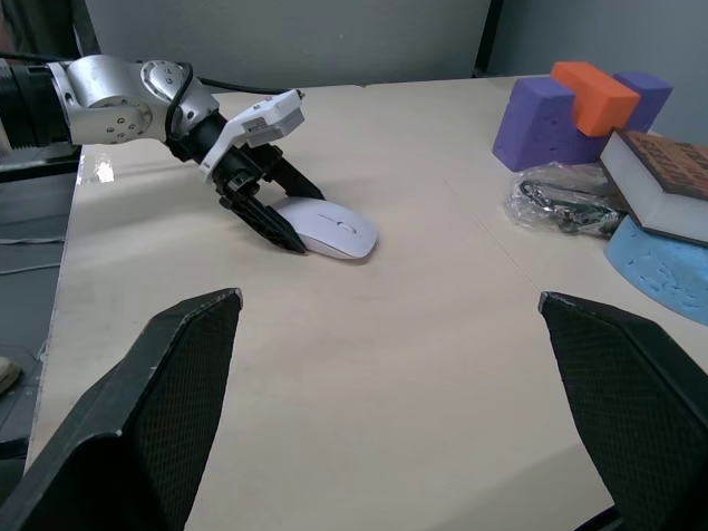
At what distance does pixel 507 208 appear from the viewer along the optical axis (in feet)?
1.536

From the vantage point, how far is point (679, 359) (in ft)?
0.222

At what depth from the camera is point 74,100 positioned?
0.315 meters

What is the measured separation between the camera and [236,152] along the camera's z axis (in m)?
0.353

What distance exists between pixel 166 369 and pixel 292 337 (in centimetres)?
25.7

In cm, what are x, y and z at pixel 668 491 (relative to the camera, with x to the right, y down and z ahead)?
(4.5, 3.2, 6.3)

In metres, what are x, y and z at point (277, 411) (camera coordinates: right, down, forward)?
(-0.048, 0.090, 0.274)

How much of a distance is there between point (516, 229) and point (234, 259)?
0.902 feet

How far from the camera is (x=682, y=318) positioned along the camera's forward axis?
379mm

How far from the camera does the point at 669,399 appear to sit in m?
0.063

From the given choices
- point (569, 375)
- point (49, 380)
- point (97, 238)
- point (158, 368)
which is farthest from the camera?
point (97, 238)

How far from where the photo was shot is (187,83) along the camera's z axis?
0.355 meters

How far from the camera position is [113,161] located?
0.463 meters

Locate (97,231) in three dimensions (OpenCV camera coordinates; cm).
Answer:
(-22.2, -2.9, 38.0)

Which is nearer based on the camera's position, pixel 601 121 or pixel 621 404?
pixel 621 404

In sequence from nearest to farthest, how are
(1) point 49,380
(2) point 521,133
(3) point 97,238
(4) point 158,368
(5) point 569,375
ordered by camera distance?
(4) point 158,368, (5) point 569,375, (1) point 49,380, (3) point 97,238, (2) point 521,133

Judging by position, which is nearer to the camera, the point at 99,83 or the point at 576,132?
the point at 99,83

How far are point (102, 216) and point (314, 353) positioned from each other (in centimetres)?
23.9

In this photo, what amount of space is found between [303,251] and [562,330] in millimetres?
304

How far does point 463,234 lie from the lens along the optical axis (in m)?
0.428

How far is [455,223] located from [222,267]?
0.742 ft

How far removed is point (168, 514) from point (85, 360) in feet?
0.894

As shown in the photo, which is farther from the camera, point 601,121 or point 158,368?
point 601,121
